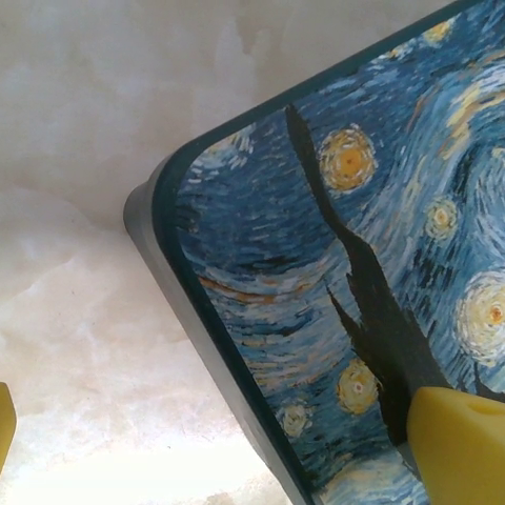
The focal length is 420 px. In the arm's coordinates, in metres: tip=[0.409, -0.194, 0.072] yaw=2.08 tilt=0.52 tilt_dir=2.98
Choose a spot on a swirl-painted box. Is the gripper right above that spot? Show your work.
Swirl-painted box: pixel (383, 264)
Going straight down, the gripper lands at: (156, 343)
Error right in the picture ~ 0.032 m
Error up in the picture ~ 0.033 m
Picture right, in the arm's axes = (cos(yaw), sin(yaw)) = (cos(2.08), sin(2.08)) = (-0.487, 0.873)
Picture up, in the arm's axes = (-sin(yaw), cos(yaw)) = (-0.873, -0.487)
Move = error right * picture right + error up * picture up = 0.032 * (-0.487, 0.873) + 0.033 * (-0.873, -0.487) = (-0.044, 0.012) m
Goal = tip + move = (0.409, -0.194) + (-0.044, 0.012) = (0.365, -0.182) m
Distance to move = sqrt((-0.044)**2 + 0.012**2) = 0.046 m
Lined up (within 0.02 m)? 0.046 >= 0.02, so no
